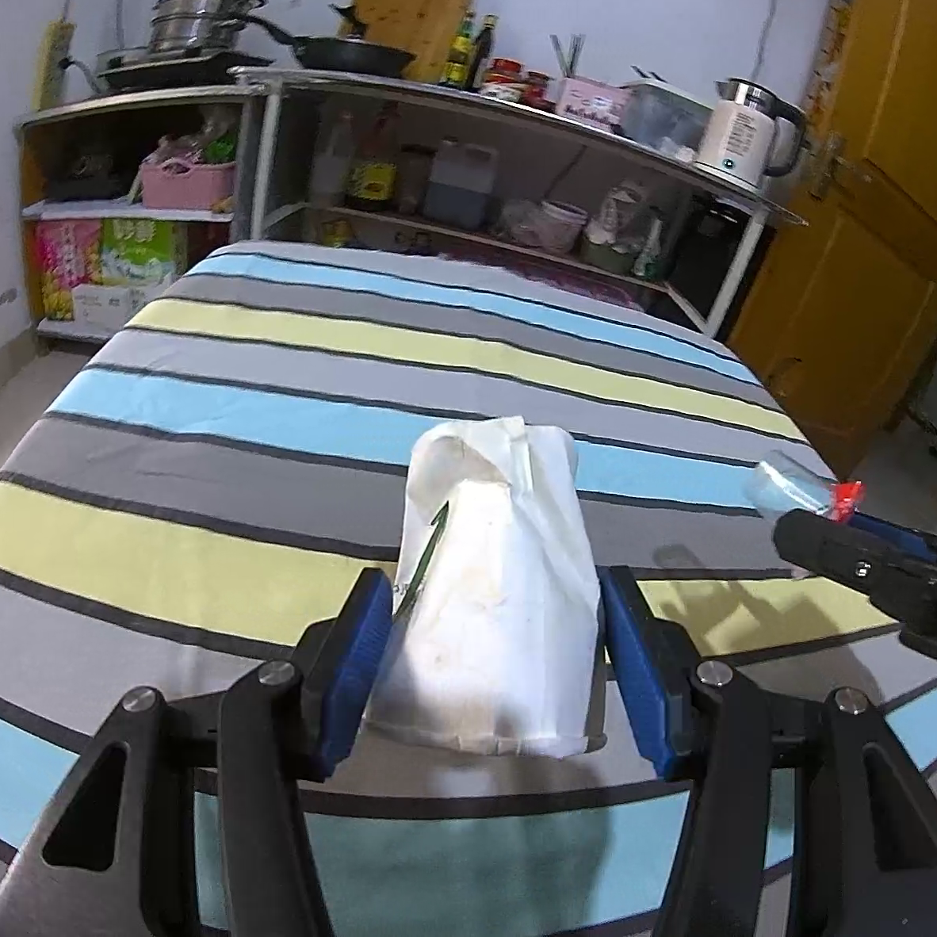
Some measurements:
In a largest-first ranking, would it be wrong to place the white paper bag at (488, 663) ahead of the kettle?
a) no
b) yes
b

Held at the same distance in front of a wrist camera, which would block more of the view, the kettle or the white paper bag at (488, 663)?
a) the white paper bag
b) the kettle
b

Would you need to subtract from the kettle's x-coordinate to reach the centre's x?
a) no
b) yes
b

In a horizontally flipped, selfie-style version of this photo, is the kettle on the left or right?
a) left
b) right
a

